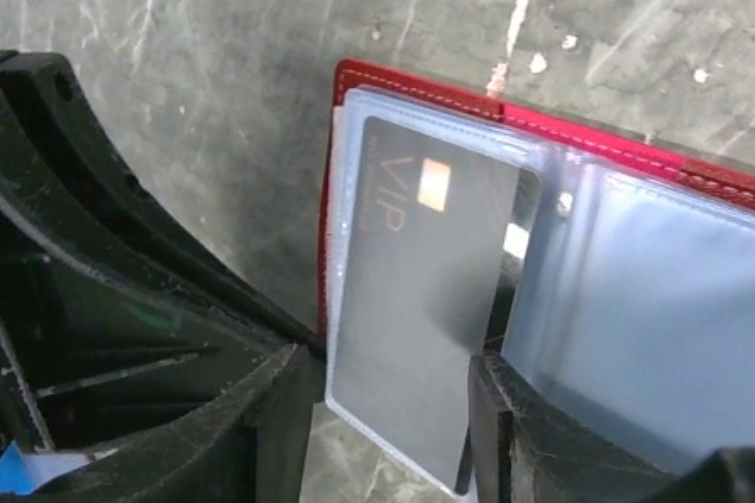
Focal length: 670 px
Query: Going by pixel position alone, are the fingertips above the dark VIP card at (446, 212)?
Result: No.
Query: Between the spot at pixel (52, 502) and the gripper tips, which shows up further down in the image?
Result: The spot at pixel (52, 502).
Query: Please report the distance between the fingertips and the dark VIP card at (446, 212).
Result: 1.4 in.
